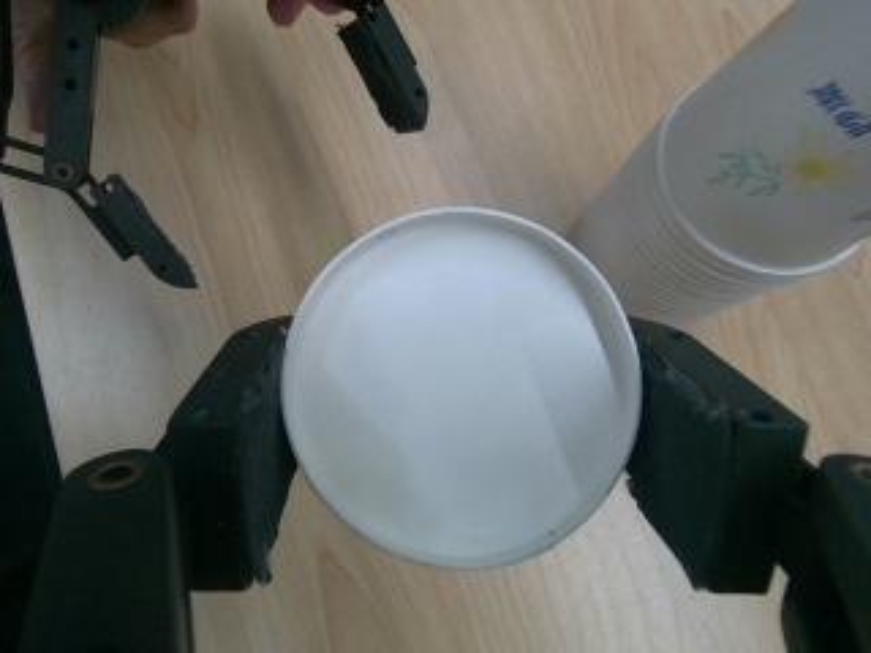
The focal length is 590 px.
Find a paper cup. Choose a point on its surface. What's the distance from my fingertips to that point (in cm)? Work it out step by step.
Where the fingertips would meet: pixel (448, 360), depth ≈ 11.2 cm
Paper cup: pixel (461, 368), depth ≈ 8.9 cm
Forward = object depth - fingertip depth = 8.9 - 11.2 = -2.3 cm
Right of the fingertips ≈ 0.0 cm
Down from the fingertips ≈ 0.0 cm
Distance = √(forward² + right² + down²) = √((-2.3)² + 0.0² + 0.0²) = 2.3 cm
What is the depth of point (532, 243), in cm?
9.2
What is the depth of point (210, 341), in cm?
27.4
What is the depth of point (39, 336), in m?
0.274
